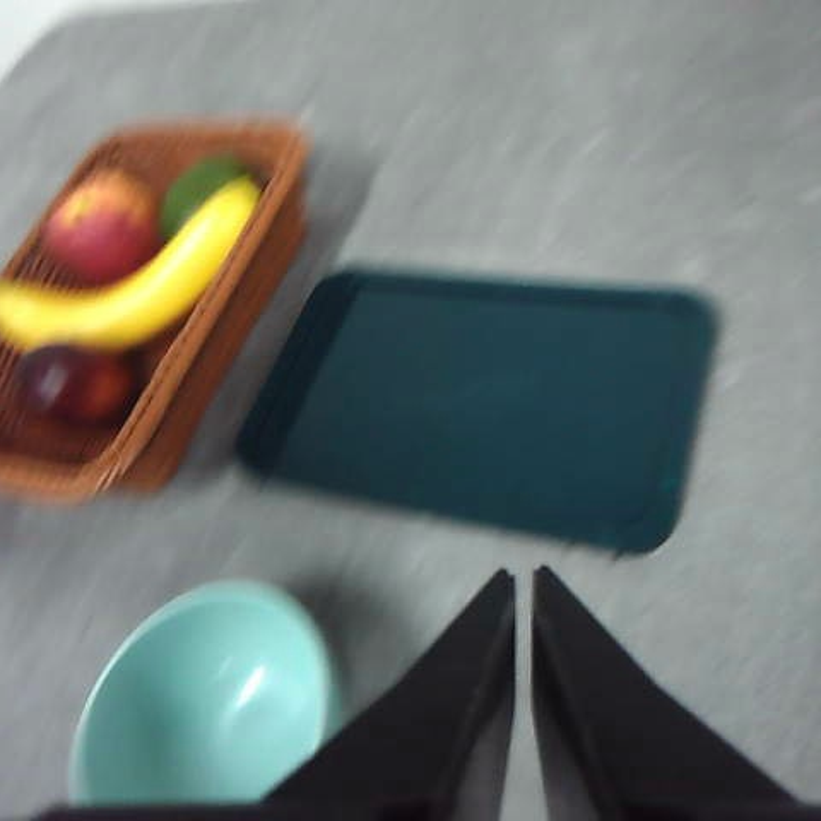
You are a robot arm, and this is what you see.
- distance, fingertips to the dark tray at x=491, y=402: 32.0 cm
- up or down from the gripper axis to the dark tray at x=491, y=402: down
